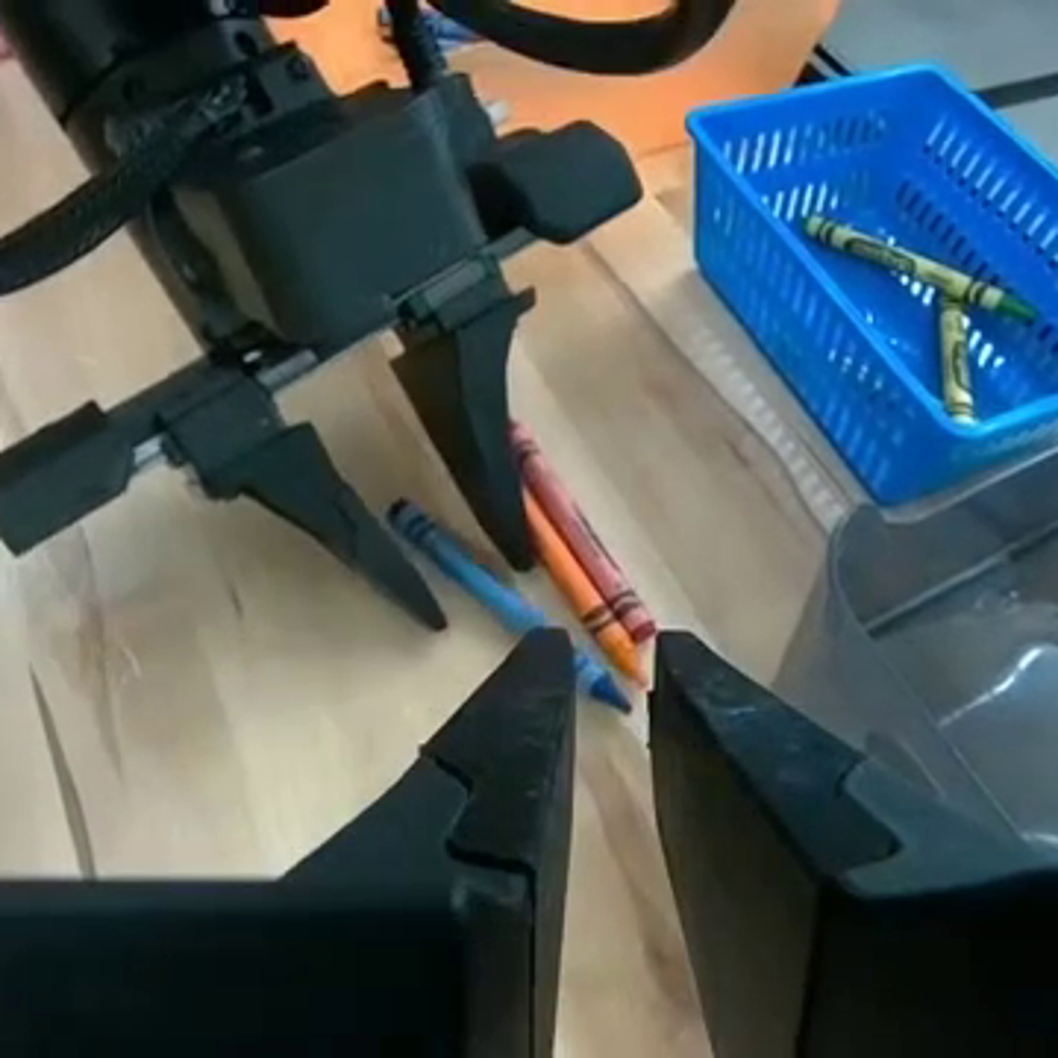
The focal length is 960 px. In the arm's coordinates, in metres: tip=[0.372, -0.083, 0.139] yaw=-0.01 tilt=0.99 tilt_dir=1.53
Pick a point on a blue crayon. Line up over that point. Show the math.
Blue crayon: at (448, 556)
Where the gripper would land: (552, 956)
Offset right in the image ≈ -0.031 m
Offset up in the image ≈ 0.107 m
Image right, in the arm's axes = (cos(yaw), sin(yaw)) = (cos(-0.01), sin(-0.01)) = (1.000, -0.010)
Image up, in the arm's axes = (-sin(yaw), cos(yaw)) = (0.010, 1.000)
Move = offset right × image right + offset up × image up = -0.031 × (1.000, -0.010) + 0.107 × (0.010, 1.000) = (-0.030, 0.107) m
Target = tip + move = (0.372, -0.083) + (-0.030, 0.107) = (0.342, 0.024) m
Distance to move = √((-0.030)² + 0.107²) = 0.111 m
Lined up before moving (within 0.02 m)? 0.111 ≥ 0.02, so no
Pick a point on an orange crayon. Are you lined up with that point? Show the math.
Orange crayon: at (553, 553)
Where the gripper would land: (552, 956)
Offset right in the image ≈ 0.000 m
Offset up in the image ≈ 0.108 m
Image right, in the arm's axes = (cos(yaw), sin(yaw)) = (cos(-0.01), sin(-0.01)) = (1.000, -0.010)
Image up, in the arm's axes = (-sin(yaw), cos(yaw)) = (0.010, 1.000)
Move = offset right × image right + offset up × image up = 0.000 × (1.000, -0.010) + 0.108 × (0.010, 1.000) = (0.001, 0.108) m
Target = tip + move = (0.372, -0.083) + (0.001, 0.108) = (0.373, 0.025) m
Distance to move = √(0.001² + 0.108²) = 0.108 m
Lined up (within 0.02 m)? 0.108 ≥ 0.02, so no
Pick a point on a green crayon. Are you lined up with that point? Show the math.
Green crayon: at (841, 236)
Where the gripper would land: (552, 956)
Offset right in the image ≈ 0.110 m
Offset up in the image ≈ 0.254 m
Image right, in the arm's axes = (cos(yaw), sin(yaw)) = (cos(-0.01), sin(-0.01)) = (1.000, -0.010)
Image up, in the arm's axes = (-sin(yaw), cos(yaw)) = (0.010, 1.000)
Move = offset right × image right + offset up × image up = 0.110 × (1.000, -0.010) + 0.254 × (0.010, 1.000) = (0.113, 0.253) m
Target = tip + move = (0.372, -0.083) + (0.113, 0.253) = (0.485, 0.170) m
Distance to move = √(0.113² + 0.253²) = 0.277 m
Lined up (within 0.02 m)? 0.277 ≥ 0.02, so no
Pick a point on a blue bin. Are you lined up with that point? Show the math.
Blue bin: at (880, 151)
Where the gripper would land: (552, 956)
Offset right in the image ≈ 0.126 m
Offset up in the image ≈ 0.284 m
Image right, in the arm's axes = (cos(yaw), sin(yaw)) = (cos(-0.01), sin(-0.01)) = (1.000, -0.010)
Image up, in the arm's axes = (-sin(yaw), cos(yaw)) = (0.010, 1.000)
Move = offset right × image right + offset up × image up = 0.126 × (1.000, -0.010) + 0.284 × (0.010, 1.000) = (0.129, 0.283) m
Target = tip + move = (0.372, -0.083) + (0.129, 0.283) = (0.501, 0.200) m
Distance to move = √(0.129² + 0.283²) = 0.311 m
Lined up (within 0.02 m)? 0.311 ≥ 0.02, so no
